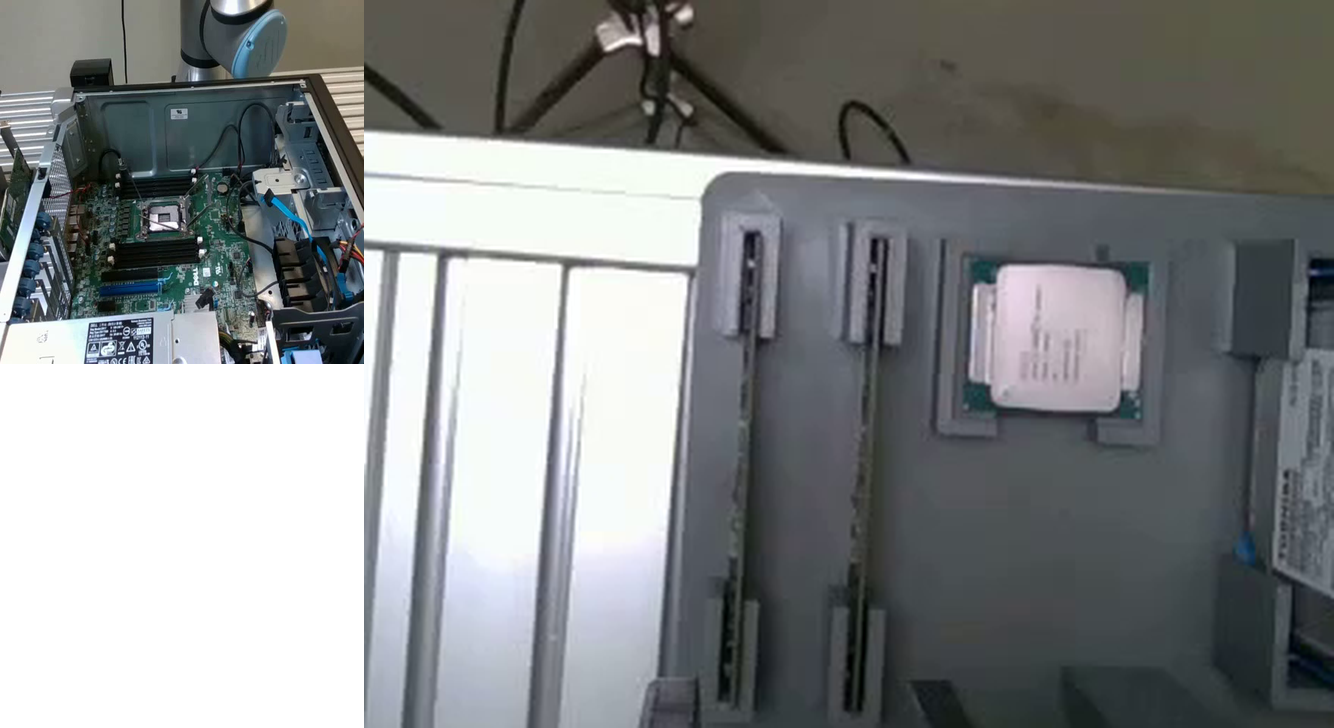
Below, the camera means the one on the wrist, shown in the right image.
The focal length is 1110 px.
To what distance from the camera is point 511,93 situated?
1.17 m

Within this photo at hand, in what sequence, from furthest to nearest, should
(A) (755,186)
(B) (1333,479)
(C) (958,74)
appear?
(C) (958,74)
(A) (755,186)
(B) (1333,479)

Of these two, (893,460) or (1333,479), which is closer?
(1333,479)

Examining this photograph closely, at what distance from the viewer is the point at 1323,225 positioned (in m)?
0.35

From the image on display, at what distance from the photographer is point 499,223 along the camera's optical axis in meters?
0.34

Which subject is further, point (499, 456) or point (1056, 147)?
point (1056, 147)

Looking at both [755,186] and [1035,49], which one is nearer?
[755,186]

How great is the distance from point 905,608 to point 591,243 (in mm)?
147

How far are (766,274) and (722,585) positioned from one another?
9.3cm

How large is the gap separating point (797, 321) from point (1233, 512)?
0.14 metres

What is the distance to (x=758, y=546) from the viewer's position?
1.101 ft

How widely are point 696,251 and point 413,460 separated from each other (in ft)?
0.37

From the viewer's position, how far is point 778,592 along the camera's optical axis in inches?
13.25

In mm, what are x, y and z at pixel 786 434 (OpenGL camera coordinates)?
(-19, -21, -335)

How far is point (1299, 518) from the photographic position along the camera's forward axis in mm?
312

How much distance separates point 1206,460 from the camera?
0.35 metres

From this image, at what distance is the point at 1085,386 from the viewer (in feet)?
1.08

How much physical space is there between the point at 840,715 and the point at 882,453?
0.08m

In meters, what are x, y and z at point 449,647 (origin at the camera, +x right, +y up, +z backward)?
(-0.127, -0.090, -0.343)

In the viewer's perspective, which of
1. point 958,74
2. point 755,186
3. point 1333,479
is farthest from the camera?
point 958,74

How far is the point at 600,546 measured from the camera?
346 millimetres

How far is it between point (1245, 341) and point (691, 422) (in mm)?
163

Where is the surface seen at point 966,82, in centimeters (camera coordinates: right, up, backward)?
(12.7, 31.0, -122.4)
